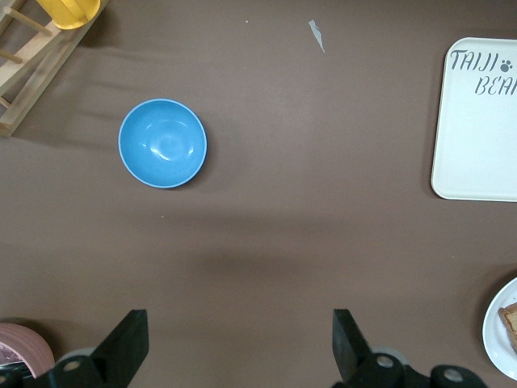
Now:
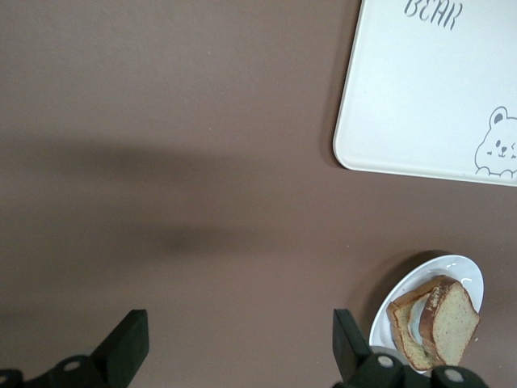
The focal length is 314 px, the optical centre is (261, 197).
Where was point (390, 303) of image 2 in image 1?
[500, 309]
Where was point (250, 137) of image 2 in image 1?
[373, 181]
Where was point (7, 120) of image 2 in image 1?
[251, 181]
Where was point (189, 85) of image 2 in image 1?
[336, 155]
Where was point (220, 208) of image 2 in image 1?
[356, 226]
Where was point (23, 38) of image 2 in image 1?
[261, 143]
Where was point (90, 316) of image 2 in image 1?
[281, 290]
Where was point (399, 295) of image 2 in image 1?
[511, 303]
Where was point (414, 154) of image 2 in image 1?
[503, 185]
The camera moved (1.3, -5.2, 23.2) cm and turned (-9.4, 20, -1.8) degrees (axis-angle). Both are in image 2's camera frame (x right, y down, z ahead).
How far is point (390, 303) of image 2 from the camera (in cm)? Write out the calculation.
Match in image 1: (500, 309)
Lens distortion: small
With the camera's turn undone = (500, 309) rotated by (9.4, -20, 1.8) degrees = (351, 245)
Parallax in y = 245 - 303 = -58 px
Pixels from centre = 245 - 197 = 48 px
Depth = (focal length * move down - pixels from centre * move ahead) / parallax = (314 * (-5.2) - 48 * 23.2) / (-58) = (-1632.8 - 1113.6) / (-58) = -2746.4 / (-58) = 47.4 cm
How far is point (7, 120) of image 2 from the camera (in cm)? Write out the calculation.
Match in image 1: (251, 181)
Lens distortion: small
With the camera's turn undone = (251, 181) rotated by (9.4, -20, 1.8) degrees = (135, 122)
Parallax in x = 135 - 7 = 128 px
Pixels from centre = 135 - 261 = -126 px
Depth = (focal length * move right - pixels from centre * move ahead) / parallax = (314 * 1.3 - (-126) * 23.2) / 128 = (408.2 - (-2923.2)) / 128 = 3331.4 / 128 = 26.0 cm
